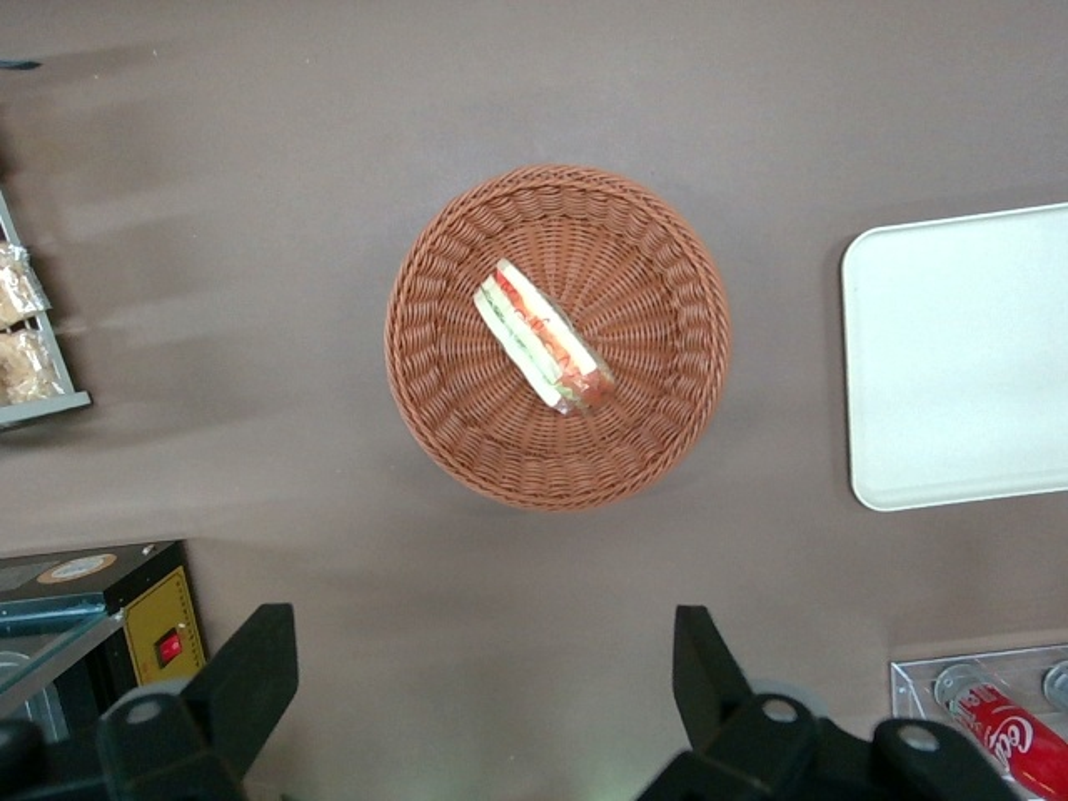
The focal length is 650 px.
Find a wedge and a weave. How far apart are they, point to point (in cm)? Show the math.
Wedge: at (538, 334), depth ≈ 50.5 cm
Weave: at (436, 403), depth ≈ 58.9 cm
Offset across the image ≈ 10.6 cm
Depth offset = 58.9 - 50.5 = 8.4 cm
Total distance = √(offset across the image² + depth offset²) = √(10.6² + 8.4²) = 13.5 cm
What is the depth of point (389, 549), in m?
0.645
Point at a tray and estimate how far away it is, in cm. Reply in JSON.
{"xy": [960, 357], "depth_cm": 59.6}
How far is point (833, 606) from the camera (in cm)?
64.6
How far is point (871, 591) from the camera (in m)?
0.642
